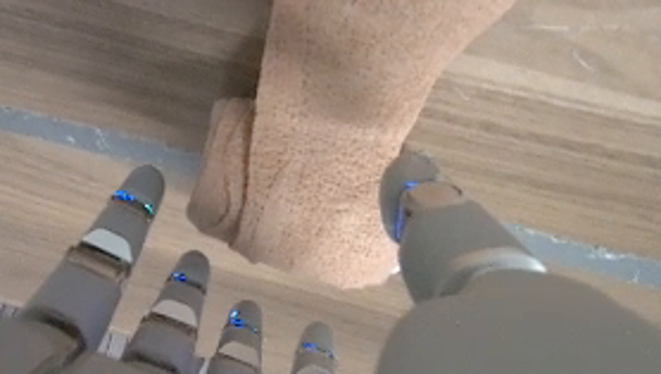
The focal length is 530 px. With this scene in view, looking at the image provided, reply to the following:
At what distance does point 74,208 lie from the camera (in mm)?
291

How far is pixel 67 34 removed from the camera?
0.196m

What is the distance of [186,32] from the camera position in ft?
0.619

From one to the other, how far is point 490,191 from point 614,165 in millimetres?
42

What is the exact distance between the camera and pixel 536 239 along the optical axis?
243 millimetres

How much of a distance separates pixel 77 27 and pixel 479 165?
15.8 centimetres

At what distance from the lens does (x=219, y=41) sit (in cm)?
18.9

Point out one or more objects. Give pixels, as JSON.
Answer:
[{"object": "tan arm wrap", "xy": [388, 51]}]

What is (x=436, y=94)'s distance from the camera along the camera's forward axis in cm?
19.3

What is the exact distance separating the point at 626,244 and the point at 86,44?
0.752 feet

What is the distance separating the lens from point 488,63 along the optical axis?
0.594ft

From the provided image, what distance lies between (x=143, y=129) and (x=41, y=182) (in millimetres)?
90

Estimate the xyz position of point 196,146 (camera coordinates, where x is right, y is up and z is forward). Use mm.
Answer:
(-61, 16, 233)

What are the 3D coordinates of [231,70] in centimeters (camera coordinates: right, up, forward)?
(-3.7, 3.8, 19.8)

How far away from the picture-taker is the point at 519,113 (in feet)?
0.638
